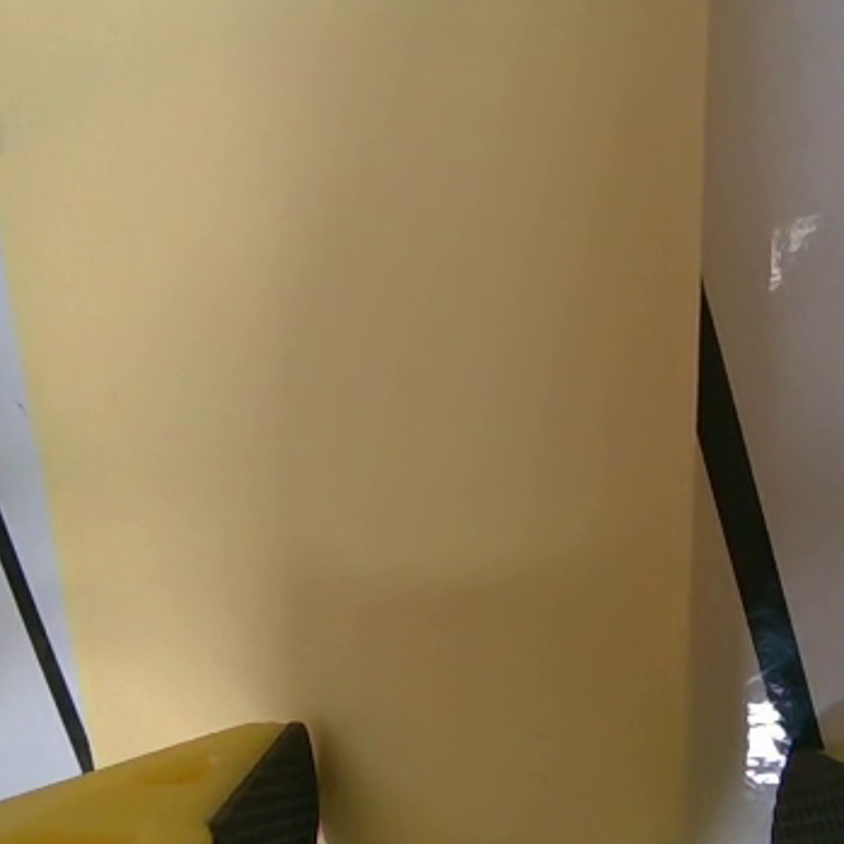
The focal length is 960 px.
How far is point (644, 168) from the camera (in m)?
0.079
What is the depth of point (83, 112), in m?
0.101
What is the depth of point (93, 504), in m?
0.116
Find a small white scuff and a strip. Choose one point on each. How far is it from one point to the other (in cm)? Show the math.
Small white scuff: at (787, 240), depth ~ 7.6 cm
Strip: at (724, 446), depth ~ 8.2 cm
Offset in the image plane ~ 1.7 cm
Depth offset = 8.2 - 7.6 = 0.6 cm
Straight-line distance = sqrt(offset in the image plane**2 + depth offset**2) = sqrt(1.7**2 + 0.6**2) = 1.8 cm
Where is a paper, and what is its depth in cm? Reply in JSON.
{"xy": [342, 95], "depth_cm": 8.8}
